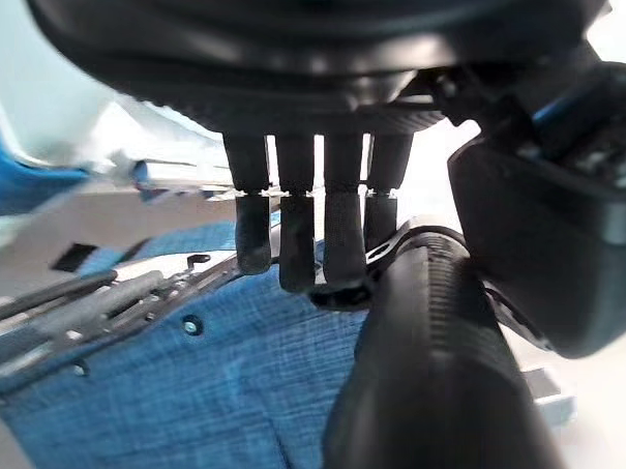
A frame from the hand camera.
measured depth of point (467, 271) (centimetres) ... 7.0
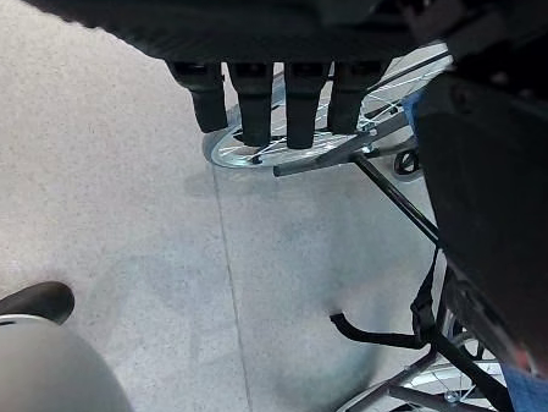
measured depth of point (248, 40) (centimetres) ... 6.9
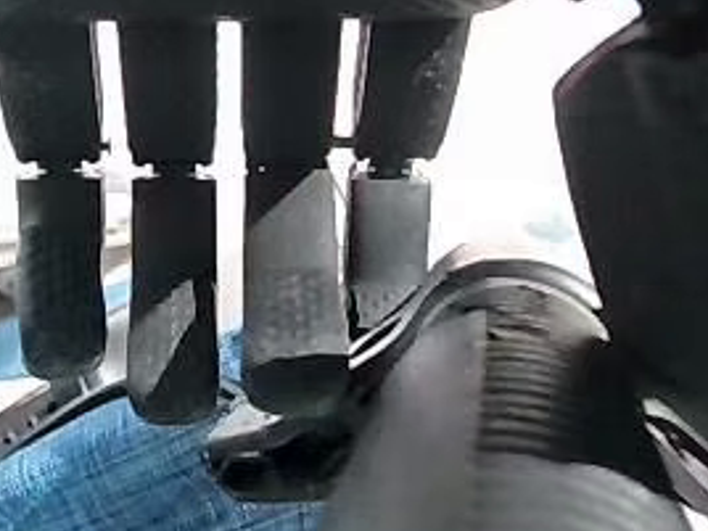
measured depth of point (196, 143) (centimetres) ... 12.0
